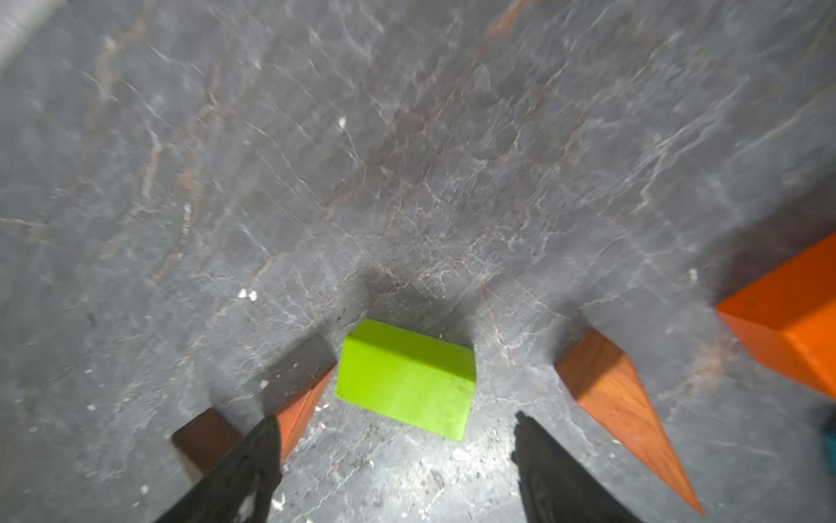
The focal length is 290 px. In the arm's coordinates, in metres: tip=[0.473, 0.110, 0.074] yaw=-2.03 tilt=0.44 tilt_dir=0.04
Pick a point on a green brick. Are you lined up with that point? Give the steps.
Green brick: pixel (407, 375)
Going straight down, the gripper lands at: (422, 380)
Offset right in the picture ≈ -0.007 m
Offset up in the picture ≈ 0.002 m
Picture right, in the arm's axes = (cos(yaw), sin(yaw)) = (cos(-2.03), sin(-2.03)) = (-0.443, -0.896)
Picture up, in the arm's axes = (-sin(yaw), cos(yaw)) = (0.896, -0.443)
Move = offset right × picture right + offset up × picture up = -0.007 × (-0.443, -0.896) + 0.002 × (0.896, -0.443) = (0.005, 0.005) m
Goal = tip + move = (0.473, 0.110) + (0.005, 0.005) = (0.478, 0.115) m
Distance to move = √(0.005² + 0.005²) = 0.007 m
Lined up (within 0.02 m)? 0.007 < 0.02, so yes
